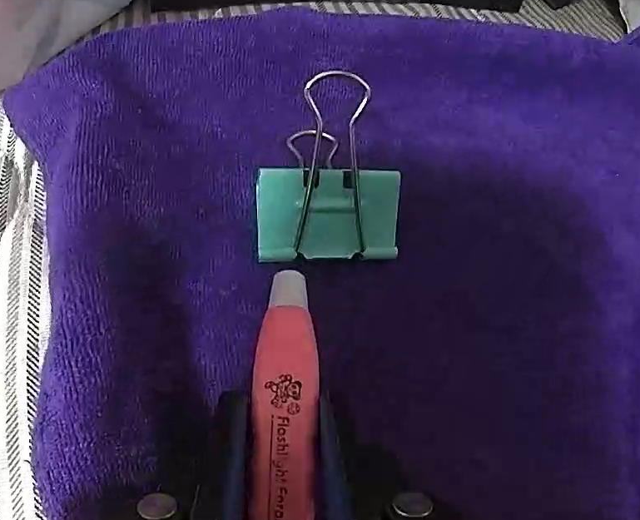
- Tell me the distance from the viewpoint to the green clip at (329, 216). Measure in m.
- The distance from the camera to the green clip at (329, 216) is 0.145 meters.
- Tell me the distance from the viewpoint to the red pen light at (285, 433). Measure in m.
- The distance from the camera to the red pen light at (285, 433) is 0.110 meters.
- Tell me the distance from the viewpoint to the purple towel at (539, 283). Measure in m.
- The distance from the camera to the purple towel at (539, 283) is 0.158 meters.
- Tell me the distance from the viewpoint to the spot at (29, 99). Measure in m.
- The distance from the camera to the spot at (29, 99) is 0.136 meters.
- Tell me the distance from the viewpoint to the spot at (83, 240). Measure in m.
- The distance from the camera to the spot at (83, 240) is 0.112 meters.
